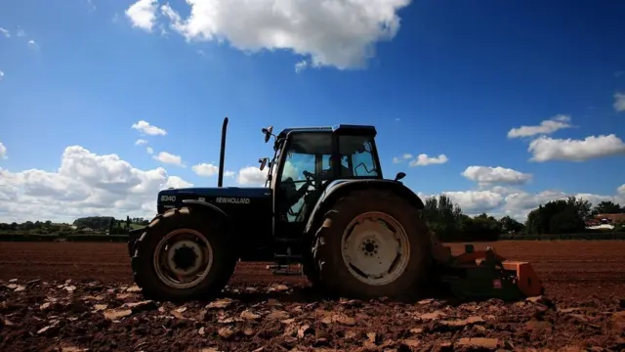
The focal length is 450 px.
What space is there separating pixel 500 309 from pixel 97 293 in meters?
5.05

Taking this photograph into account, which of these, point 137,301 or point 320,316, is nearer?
point 320,316

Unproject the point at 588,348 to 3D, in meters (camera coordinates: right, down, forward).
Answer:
(1.92, 1.20, 3.14)

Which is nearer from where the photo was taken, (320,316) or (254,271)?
(320,316)

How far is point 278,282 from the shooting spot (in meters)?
8.12

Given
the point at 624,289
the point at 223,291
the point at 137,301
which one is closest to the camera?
the point at 137,301

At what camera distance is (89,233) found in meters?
37.6

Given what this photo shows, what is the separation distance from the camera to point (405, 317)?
13.8 feet

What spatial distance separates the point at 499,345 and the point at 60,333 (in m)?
3.55

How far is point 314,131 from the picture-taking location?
6176 millimetres

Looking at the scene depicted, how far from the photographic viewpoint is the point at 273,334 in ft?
12.2

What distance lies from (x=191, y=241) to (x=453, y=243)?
98.5 feet

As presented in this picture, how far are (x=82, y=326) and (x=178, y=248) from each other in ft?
5.39

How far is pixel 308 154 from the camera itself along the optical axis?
20.2ft

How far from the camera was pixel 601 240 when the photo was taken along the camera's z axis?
128 ft

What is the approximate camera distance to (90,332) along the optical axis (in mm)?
3877

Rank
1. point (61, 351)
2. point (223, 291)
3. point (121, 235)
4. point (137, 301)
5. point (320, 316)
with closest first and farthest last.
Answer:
1. point (61, 351)
2. point (320, 316)
3. point (137, 301)
4. point (223, 291)
5. point (121, 235)

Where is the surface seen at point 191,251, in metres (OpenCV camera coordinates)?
(-1.48, 0.93, 5.55)

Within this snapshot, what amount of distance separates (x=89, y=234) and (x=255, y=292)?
34022 millimetres

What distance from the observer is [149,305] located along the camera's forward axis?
4832 millimetres

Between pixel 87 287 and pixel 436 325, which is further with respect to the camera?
pixel 87 287

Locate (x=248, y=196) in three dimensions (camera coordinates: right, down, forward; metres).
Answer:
(-0.89, 0.28, 6.29)

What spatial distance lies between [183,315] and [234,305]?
1.95ft
